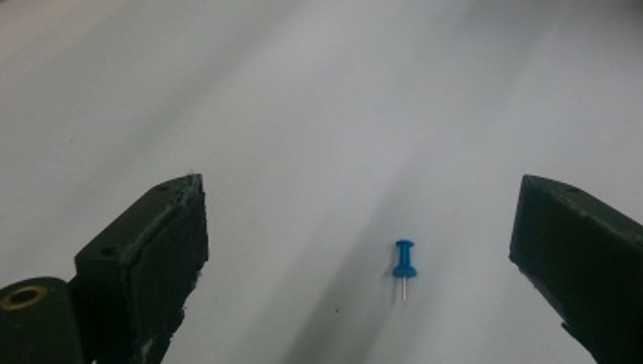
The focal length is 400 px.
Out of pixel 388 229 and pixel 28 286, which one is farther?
pixel 388 229

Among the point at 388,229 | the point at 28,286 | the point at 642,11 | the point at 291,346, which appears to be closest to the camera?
the point at 28,286

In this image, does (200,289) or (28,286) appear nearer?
(28,286)

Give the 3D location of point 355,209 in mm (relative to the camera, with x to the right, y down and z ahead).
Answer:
(14, 11, 162)

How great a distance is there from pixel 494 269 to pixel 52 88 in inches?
7.96

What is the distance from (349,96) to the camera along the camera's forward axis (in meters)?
0.187

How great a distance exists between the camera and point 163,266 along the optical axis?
2.91 inches

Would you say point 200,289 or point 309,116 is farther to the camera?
point 309,116

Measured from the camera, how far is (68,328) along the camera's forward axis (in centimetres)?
5.4

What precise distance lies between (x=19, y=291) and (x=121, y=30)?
16.5 centimetres

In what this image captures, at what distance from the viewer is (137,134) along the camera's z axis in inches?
6.60

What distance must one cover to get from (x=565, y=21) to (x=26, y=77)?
0.280 m

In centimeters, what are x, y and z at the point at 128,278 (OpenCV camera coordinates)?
(-3.0, 1.5, 6.3)

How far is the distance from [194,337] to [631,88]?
0.241m

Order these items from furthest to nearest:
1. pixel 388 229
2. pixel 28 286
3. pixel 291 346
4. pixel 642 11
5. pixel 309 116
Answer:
1. pixel 642 11
2. pixel 309 116
3. pixel 388 229
4. pixel 291 346
5. pixel 28 286

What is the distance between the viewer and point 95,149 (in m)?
0.163

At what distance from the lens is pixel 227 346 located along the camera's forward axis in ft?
0.447

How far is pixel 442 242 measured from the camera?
6.28 inches

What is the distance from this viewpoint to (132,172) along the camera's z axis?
6.30 inches

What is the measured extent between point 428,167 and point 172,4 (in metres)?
0.152

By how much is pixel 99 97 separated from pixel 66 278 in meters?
0.079

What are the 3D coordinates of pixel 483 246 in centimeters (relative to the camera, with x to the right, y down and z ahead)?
(6.6, 2.6, 16.0)

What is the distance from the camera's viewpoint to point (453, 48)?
0.677 ft
